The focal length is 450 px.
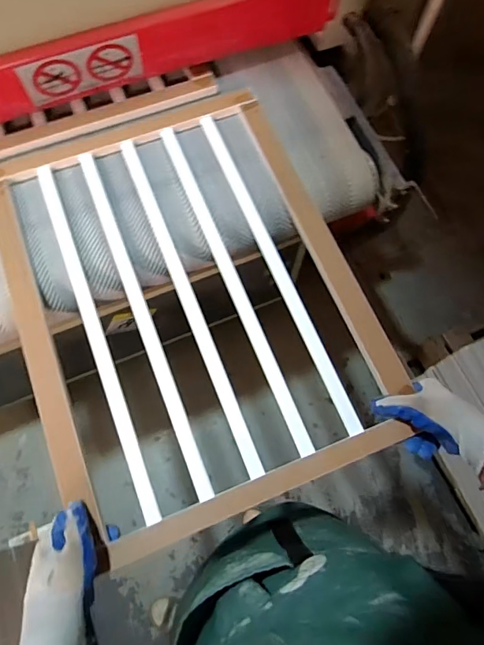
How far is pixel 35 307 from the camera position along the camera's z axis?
0.623 m

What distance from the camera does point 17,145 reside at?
73.5cm

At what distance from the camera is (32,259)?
68.2 centimetres

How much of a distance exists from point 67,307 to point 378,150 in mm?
582

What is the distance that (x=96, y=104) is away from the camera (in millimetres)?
775

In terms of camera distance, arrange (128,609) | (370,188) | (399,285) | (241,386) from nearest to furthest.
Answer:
(241,386)
(370,188)
(128,609)
(399,285)

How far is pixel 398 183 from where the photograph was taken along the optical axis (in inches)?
29.93

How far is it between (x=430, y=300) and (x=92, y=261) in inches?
55.59

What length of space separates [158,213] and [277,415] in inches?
14.19

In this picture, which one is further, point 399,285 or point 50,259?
point 399,285

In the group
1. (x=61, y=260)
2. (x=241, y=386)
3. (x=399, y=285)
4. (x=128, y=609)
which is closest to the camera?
(x=241, y=386)

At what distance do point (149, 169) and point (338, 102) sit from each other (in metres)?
0.364

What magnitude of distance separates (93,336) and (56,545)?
0.854 ft

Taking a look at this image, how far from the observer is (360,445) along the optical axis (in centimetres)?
59.8

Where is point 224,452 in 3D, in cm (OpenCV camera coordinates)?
(-2.4, 16.8, 59.1)

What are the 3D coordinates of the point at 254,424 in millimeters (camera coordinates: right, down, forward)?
(15, 133, 597)

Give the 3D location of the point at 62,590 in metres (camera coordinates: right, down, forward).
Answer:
(-0.189, 0.280, 0.478)

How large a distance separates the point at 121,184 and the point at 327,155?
0.346 metres

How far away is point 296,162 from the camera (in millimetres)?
771

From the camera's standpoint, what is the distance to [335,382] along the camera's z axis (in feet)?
2.014

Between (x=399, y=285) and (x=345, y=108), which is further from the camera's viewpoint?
(x=399, y=285)

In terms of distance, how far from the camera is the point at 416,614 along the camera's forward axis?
273mm
